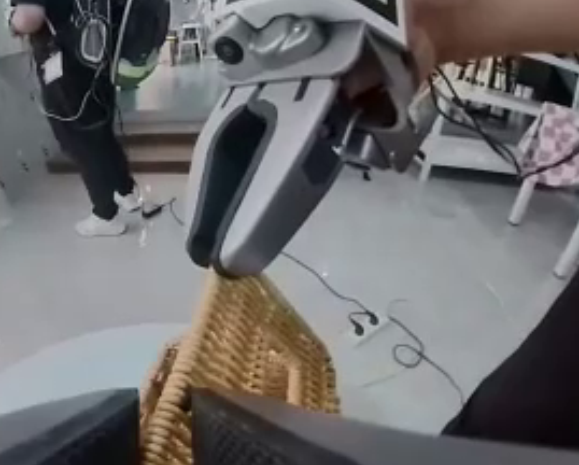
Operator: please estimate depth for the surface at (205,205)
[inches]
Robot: Approximately 7.1 inches.
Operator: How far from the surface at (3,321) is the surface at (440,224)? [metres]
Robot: Best guess: 2.357 metres.
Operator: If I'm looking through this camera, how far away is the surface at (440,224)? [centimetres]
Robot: Roughly 203.0 centimetres.
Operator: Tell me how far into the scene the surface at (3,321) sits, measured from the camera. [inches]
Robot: 37.9 inches, roughly.
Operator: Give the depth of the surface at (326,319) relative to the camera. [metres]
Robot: That's 1.322 metres.
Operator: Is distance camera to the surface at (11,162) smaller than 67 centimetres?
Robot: nope
